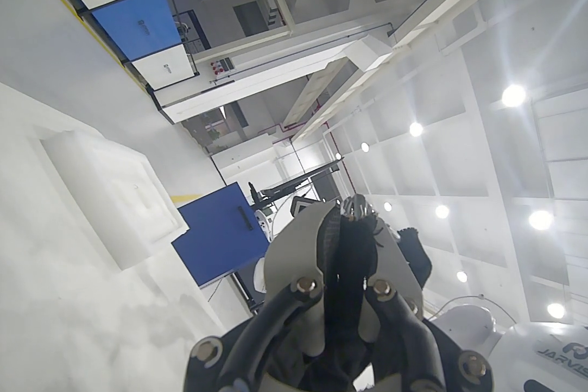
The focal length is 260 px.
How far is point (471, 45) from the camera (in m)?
3.68
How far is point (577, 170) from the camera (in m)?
3.27
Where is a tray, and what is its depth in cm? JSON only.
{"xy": [107, 190], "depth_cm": 35.0}
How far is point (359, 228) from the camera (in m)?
0.12
